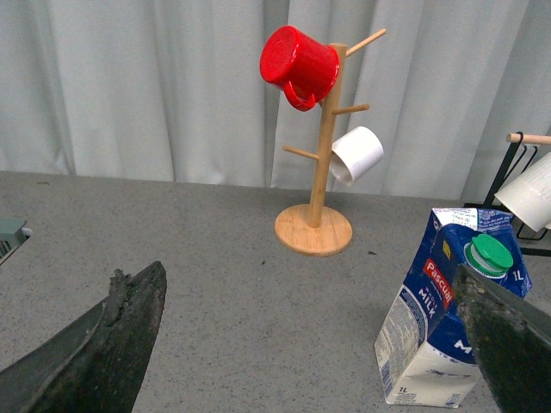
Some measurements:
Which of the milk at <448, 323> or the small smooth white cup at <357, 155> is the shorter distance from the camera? the milk
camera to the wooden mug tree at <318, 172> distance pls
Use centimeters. about 51.2 centimeters
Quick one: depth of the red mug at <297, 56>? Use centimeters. about 37.0 centimeters
